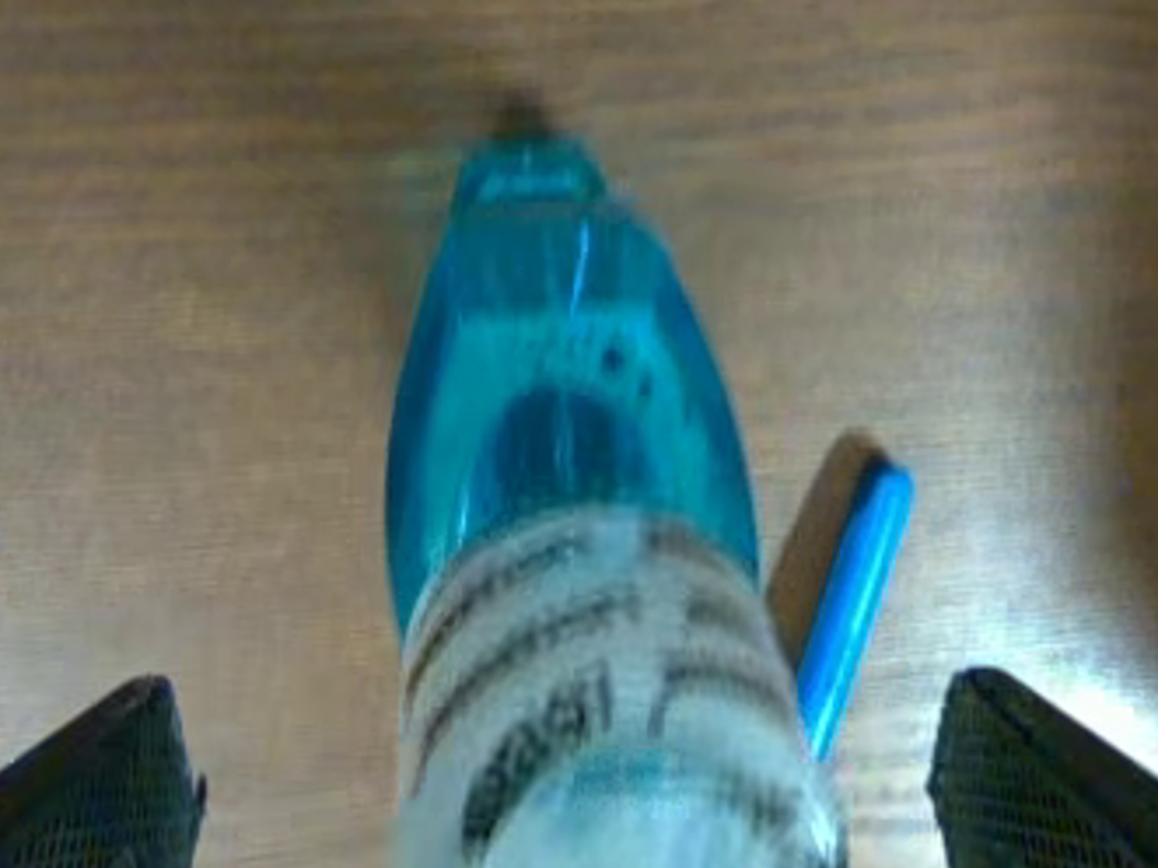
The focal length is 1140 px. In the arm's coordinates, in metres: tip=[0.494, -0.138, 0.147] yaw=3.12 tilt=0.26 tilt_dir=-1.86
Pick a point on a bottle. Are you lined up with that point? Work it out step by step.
Bottle: pixel (617, 817)
Where the gripper would land: (565, 733)
Offset right in the image ~ 0.002 m
Offset up in the image ~ 0.008 m (as if seen from straight overhead; perspective puts the point's pixel below the landing spot)
Image right, in the arm's axes = (cos(yaw), sin(yaw)) = (cos(3.12), sin(3.12)) = (-1.000, 0.022)
Image up, in the arm's axes = (-sin(yaw), cos(yaw)) = (-0.022, -1.000)
Move = offset right * image right + offset up * image up = 0.002 * (-1.000, 0.022) + 0.008 * (-0.022, -1.000) = (-0.002, -0.008) m
Goal = tip + move = (0.494, -0.138) + (-0.002, -0.008) = (0.492, -0.146) m
Length of the move = sqrt((-0.002)**2 + (-0.008)**2) = 0.008 m
Lined up (within 0.02 m)? 0.008 < 0.02, so yes
